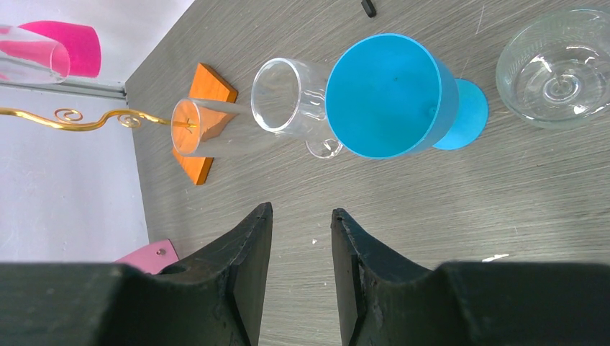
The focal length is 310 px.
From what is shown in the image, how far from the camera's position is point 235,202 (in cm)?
58.3

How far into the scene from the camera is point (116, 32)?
708 mm

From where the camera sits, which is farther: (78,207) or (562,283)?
(78,207)

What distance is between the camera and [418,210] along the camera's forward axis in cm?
36.0

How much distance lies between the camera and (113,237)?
854mm

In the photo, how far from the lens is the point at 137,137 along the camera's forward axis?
86.0 cm

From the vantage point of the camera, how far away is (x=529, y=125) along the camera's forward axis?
0.288 metres

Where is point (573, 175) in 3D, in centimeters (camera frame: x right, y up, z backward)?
(23.4, -0.1, -26.9)

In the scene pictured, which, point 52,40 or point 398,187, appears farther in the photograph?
point 52,40

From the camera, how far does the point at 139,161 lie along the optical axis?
85.9 centimetres

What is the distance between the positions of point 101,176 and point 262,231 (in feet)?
3.089

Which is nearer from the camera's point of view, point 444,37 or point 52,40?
point 444,37

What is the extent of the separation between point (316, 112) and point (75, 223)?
834 mm

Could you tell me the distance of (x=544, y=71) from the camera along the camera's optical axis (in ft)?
0.893

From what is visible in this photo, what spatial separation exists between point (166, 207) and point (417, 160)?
634 millimetres

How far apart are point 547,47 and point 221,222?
21.84 inches

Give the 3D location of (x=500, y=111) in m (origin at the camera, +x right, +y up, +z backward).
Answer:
(0.190, 0.061, -0.303)

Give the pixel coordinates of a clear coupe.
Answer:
(557,68)
